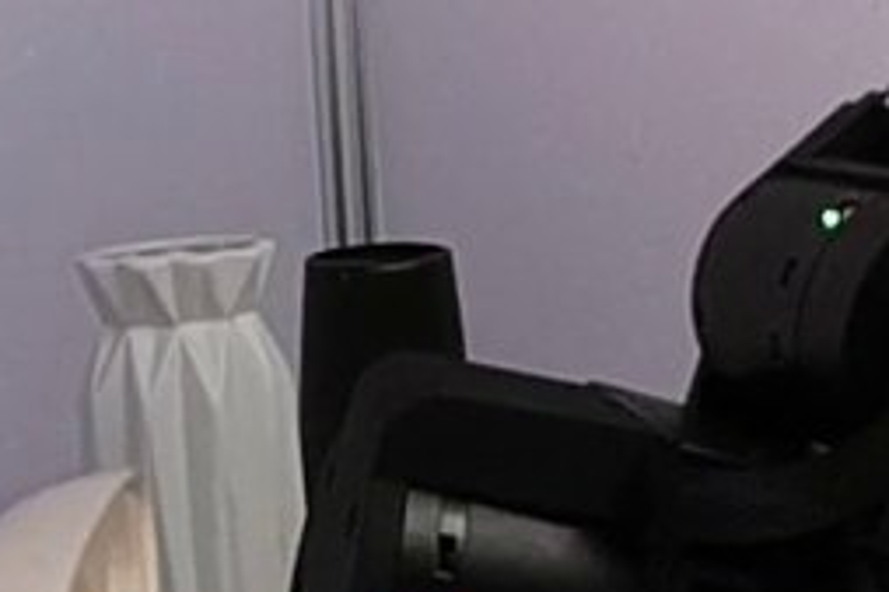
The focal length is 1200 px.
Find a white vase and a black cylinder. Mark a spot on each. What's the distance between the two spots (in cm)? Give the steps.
White vase: pixel (187, 401), depth ≈ 40.1 cm
Black cylinder: pixel (383, 296), depth ≈ 54.7 cm
Gap across the image ≈ 8.7 cm
Depth gap = 54.7 - 40.1 = 14.6 cm
Distance = sqrt(gap across the image^2 + depth gap^2) = sqrt(8.7^2 + 14.6^2) = 17.0 cm
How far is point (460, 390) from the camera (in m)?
0.206
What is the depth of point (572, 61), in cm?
78.7
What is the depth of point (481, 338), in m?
0.880
